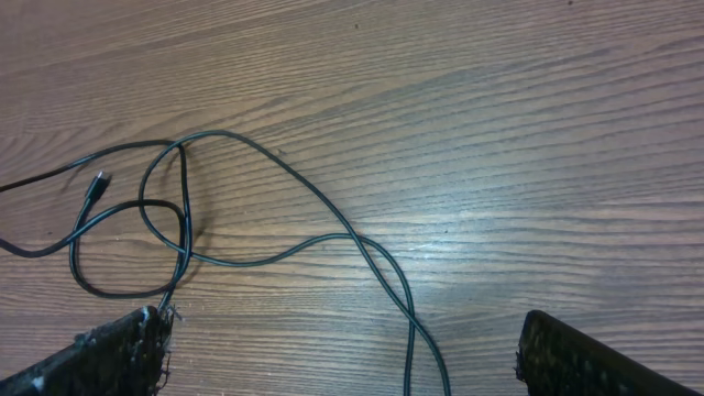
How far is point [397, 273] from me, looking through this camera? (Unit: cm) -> 26.9 centimeters
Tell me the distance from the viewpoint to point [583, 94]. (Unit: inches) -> 10.5 inches
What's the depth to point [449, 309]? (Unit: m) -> 0.256 meters
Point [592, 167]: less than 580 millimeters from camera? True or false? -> true
